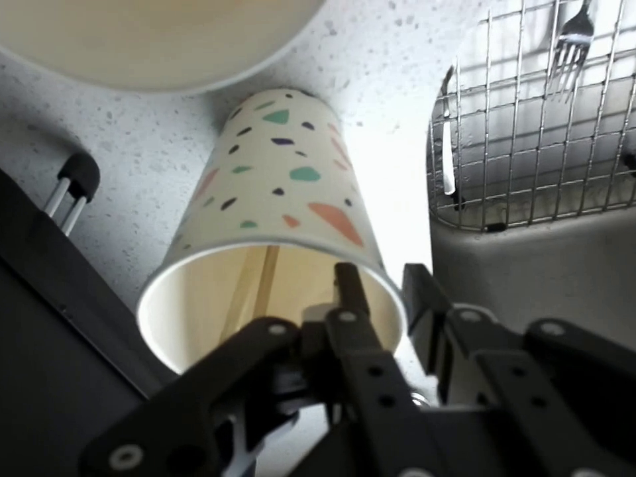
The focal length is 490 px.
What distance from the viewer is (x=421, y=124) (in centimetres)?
23.3

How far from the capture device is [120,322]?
0.715 ft

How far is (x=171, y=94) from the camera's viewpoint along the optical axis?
0.100 meters

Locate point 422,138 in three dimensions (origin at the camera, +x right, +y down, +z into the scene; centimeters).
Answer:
(5.0, -4.8, 23.9)

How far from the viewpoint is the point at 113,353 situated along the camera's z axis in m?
0.210

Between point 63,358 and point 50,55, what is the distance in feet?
0.419

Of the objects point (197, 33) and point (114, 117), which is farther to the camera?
point (114, 117)

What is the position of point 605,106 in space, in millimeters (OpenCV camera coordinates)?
(280, -129, 493)

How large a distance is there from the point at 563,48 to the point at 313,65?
33.0 centimetres

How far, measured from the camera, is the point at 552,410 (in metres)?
0.088

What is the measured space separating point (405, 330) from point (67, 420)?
0.422 ft

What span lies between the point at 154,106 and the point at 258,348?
0.152 meters

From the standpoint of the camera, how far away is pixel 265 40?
0.312ft

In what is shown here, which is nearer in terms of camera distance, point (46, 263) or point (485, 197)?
point (46, 263)

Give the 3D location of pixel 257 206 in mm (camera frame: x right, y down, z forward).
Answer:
(-18, -10, 146)

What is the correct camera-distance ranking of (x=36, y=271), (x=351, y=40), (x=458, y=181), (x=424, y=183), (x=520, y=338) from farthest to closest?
1. (x=458, y=181)
2. (x=424, y=183)
3. (x=351, y=40)
4. (x=36, y=271)
5. (x=520, y=338)

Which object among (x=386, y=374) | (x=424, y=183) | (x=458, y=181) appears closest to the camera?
(x=386, y=374)

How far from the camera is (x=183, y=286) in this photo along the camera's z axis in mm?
176

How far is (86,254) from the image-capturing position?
28.1cm

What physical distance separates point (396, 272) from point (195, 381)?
22.0cm

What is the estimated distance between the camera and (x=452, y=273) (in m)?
0.558

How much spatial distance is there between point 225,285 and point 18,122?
12.9cm

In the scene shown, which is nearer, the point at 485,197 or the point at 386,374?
the point at 386,374
